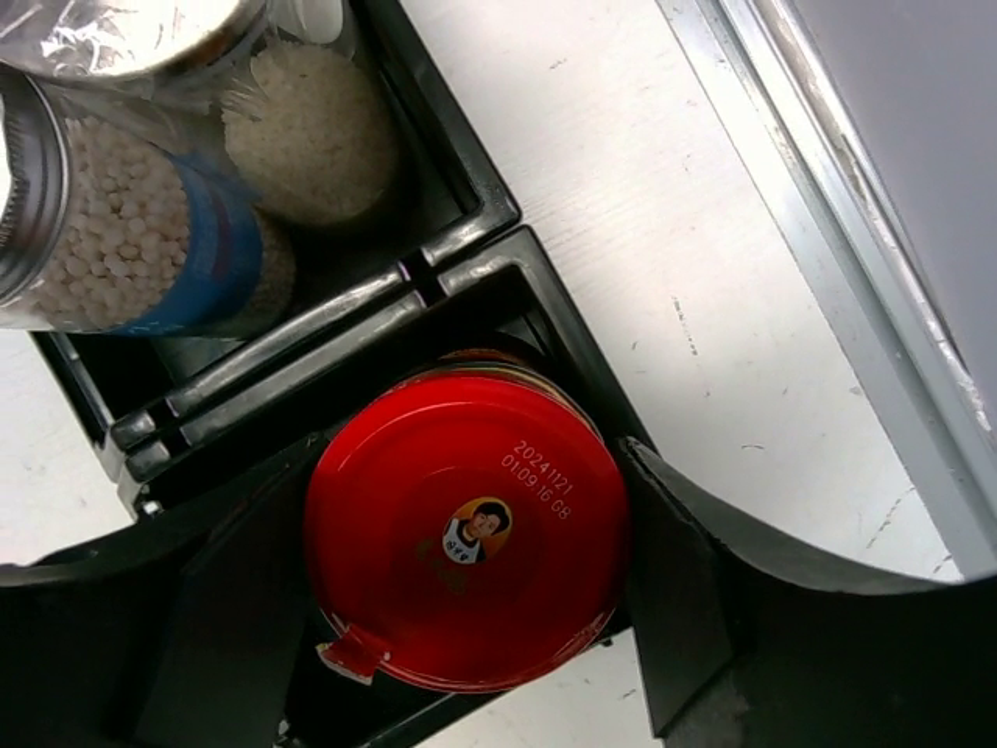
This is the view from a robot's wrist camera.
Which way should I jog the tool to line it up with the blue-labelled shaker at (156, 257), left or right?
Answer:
left
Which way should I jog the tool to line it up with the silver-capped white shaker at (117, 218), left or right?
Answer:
left
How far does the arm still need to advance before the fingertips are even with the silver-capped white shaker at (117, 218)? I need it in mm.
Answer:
34 millimeters
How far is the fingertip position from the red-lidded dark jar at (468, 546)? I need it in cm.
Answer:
4.2 centimeters
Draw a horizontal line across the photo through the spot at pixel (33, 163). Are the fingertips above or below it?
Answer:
below
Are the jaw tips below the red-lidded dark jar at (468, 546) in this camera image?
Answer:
no
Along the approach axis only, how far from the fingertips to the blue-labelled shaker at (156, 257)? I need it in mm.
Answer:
42 millimeters
